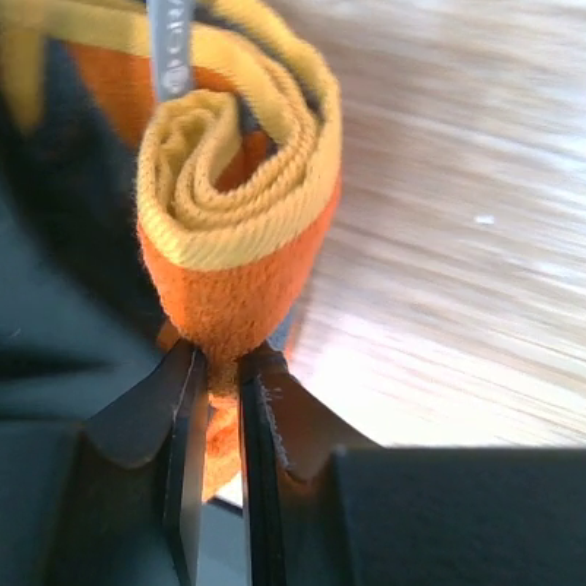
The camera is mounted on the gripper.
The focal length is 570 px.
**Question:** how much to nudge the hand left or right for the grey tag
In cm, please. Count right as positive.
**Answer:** -1.2

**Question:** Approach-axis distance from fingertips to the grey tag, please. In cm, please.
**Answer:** 4.8

